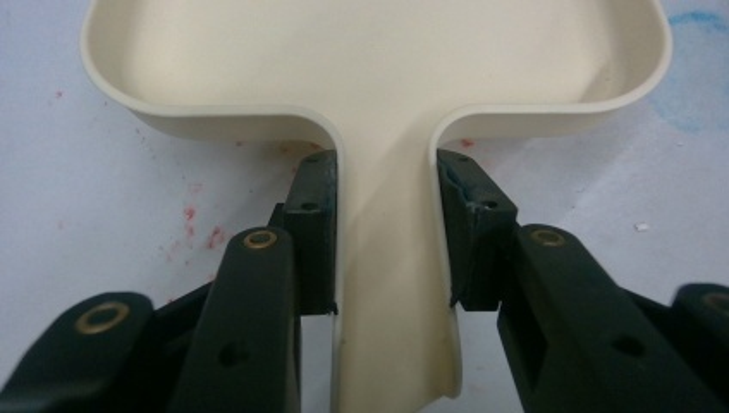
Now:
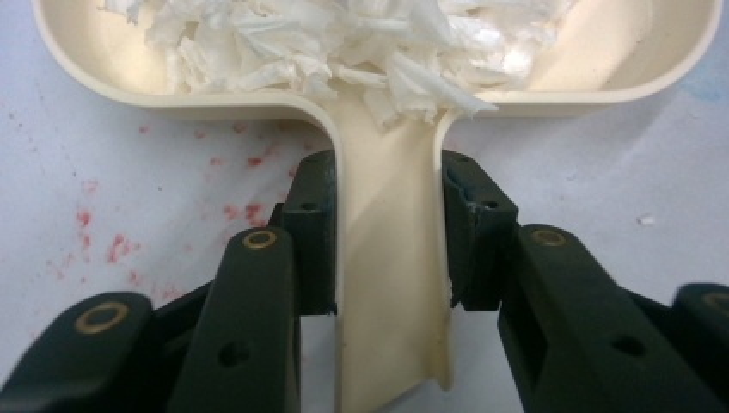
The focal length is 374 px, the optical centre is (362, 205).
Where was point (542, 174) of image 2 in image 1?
[555, 188]
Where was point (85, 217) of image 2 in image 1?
[184, 213]
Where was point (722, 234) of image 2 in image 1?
[704, 241]
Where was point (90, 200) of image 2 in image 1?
[189, 199]
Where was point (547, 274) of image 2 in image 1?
on the gripper
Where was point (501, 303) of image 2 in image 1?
on the gripper
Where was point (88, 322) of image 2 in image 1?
on the gripper
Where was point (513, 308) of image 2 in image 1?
on the gripper
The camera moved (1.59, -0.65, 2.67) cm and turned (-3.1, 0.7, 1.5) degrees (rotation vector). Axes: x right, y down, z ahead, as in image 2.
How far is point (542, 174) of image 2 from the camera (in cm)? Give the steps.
In image 1: (555, 188)
Lens distortion: small
Corrected for the turn = (555, 188) rotated by (3.1, -0.7, -1.5) degrees = (549, 163)
Disparity in y = 163 - 174 = -11 px
Pixels from centre = 163 - 205 = -42 px
Depth = (focal length * move down - pixels from centre * move ahead) / disparity = (374 * (-0.65) - (-42) * 2.67) / (-11) = (-243.1 - (-112.14)) / (-11) = -130.96 / (-11) = 11.9 cm
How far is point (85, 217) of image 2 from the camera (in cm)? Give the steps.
In image 1: (184, 213)
Lens distortion: small
Corrected for the turn = (184, 213) rotated by (3.1, -0.7, -1.5) degrees = (178, 197)
Disparity in x = 178 - 85 = 93 px
Pixels from centre = 178 - 362 = -184 px
Depth = (focal length * move right - pixels from centre * move ahead) / disparity = (374 * 1.59 - (-184) * 2.67) / 93 = (594.66 - (-491.28)) / 93 = 1085.94 / 93 = 11.7 cm
